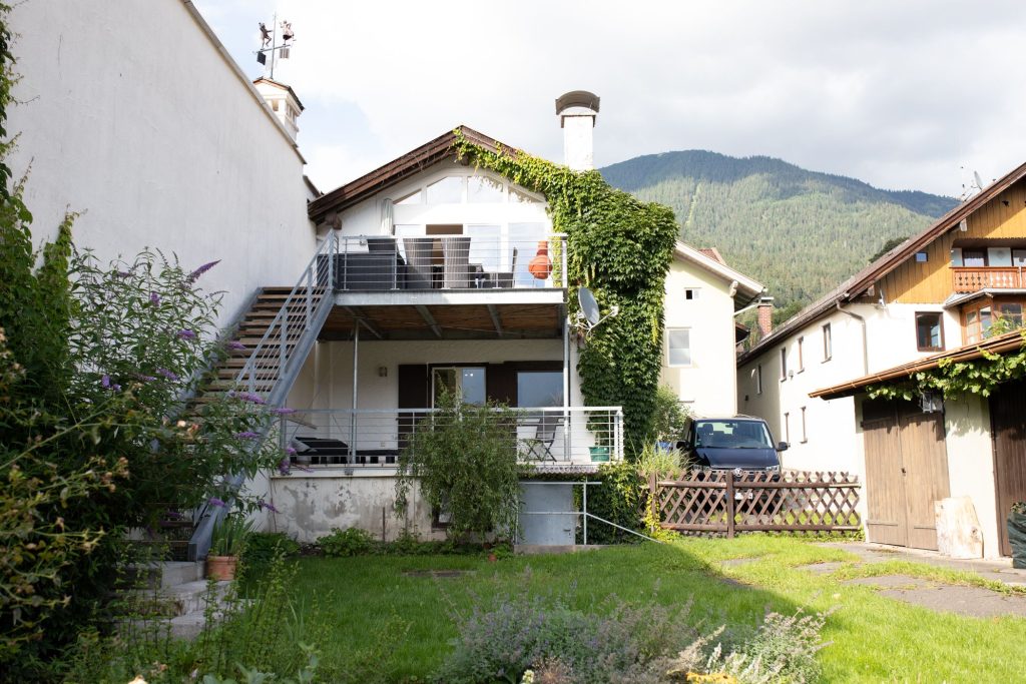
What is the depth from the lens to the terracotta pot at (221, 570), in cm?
855.5
